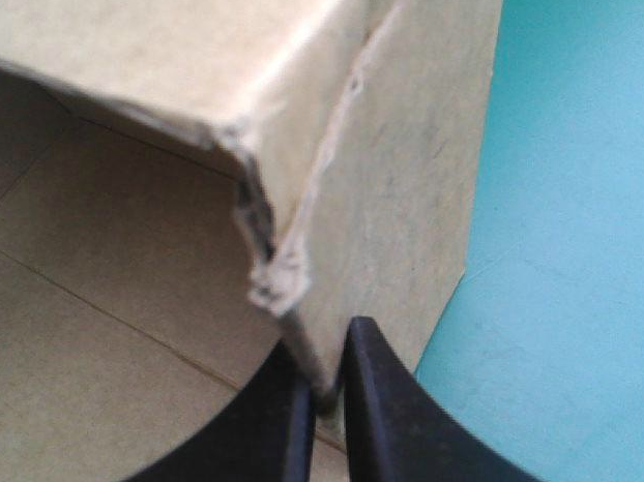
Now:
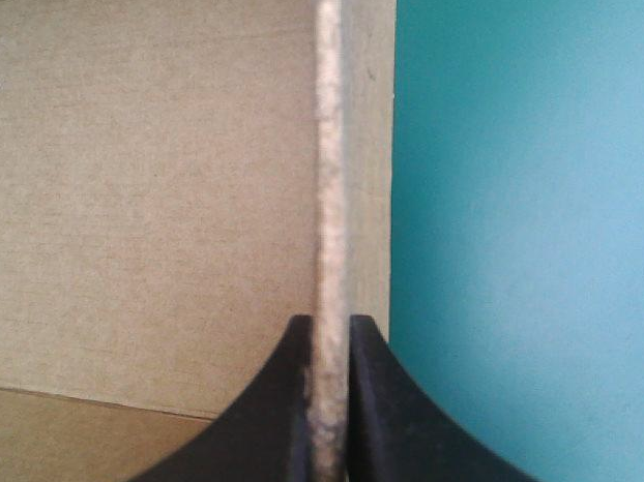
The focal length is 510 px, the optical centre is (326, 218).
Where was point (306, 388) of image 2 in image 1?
on the gripper
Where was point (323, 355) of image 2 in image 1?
moved
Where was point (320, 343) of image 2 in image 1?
moved
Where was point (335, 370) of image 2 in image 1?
moved
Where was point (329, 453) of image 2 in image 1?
moved
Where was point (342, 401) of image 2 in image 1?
moved
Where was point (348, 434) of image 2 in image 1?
on the gripper
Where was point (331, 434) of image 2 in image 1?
moved
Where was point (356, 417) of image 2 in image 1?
on the gripper
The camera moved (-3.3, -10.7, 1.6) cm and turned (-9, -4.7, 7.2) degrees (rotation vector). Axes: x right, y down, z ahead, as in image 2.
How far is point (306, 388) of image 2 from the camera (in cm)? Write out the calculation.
In image 1: it moves with the camera, so can't triangulate
Depth by eye: about 8.7 cm
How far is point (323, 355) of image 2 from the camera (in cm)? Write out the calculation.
In image 1: it moved, so can't triangulate
Depth by eye: about 9.3 cm
